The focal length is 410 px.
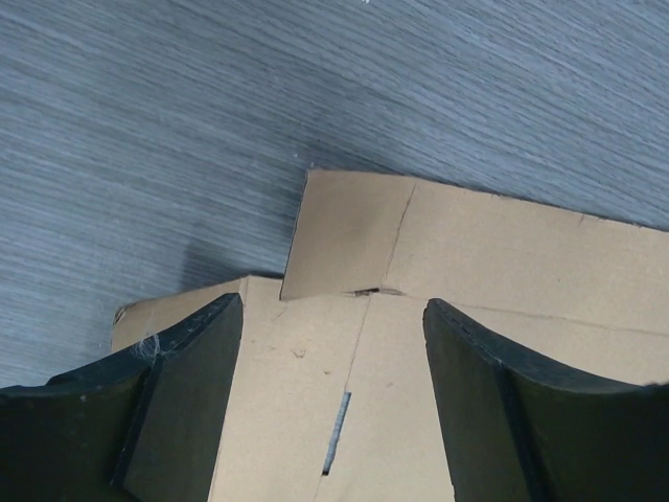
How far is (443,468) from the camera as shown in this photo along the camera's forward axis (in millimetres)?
254

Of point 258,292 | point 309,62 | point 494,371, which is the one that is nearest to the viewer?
point 494,371

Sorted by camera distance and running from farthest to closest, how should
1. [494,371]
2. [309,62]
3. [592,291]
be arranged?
[592,291], [309,62], [494,371]

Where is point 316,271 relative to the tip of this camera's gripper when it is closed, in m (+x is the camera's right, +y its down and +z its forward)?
(-0.006, -0.008, 0.039)

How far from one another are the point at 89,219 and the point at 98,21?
0.254ft

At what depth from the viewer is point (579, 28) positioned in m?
0.176

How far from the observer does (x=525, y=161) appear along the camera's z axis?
0.635 feet

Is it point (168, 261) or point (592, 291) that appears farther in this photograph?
point (592, 291)

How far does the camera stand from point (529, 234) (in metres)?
0.206

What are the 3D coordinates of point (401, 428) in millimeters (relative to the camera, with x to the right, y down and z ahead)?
(39, 102, 238)

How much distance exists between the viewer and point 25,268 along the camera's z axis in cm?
17.7

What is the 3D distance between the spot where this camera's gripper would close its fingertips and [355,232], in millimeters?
50

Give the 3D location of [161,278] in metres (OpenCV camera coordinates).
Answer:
(-0.080, 0.012, 0.188)

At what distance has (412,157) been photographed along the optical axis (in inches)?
7.29

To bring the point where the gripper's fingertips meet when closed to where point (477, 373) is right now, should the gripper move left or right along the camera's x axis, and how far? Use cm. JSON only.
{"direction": "right", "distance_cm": 3.5}

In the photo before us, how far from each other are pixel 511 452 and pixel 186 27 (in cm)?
17.2

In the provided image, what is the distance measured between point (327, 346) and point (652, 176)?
0.187 m

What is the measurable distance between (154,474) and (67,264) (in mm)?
135

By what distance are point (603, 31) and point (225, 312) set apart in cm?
19.7

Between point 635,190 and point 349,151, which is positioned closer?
point 349,151

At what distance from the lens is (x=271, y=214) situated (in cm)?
18.5

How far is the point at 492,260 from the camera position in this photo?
0.209 meters

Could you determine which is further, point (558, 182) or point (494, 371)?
point (558, 182)

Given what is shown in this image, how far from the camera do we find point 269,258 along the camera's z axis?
192 mm

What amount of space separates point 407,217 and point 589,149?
0.310 ft

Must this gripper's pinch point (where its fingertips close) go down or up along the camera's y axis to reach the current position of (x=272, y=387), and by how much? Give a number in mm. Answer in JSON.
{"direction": "down", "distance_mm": 54}

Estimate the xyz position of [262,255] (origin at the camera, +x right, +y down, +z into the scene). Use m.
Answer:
(-0.033, 0.001, 0.191)
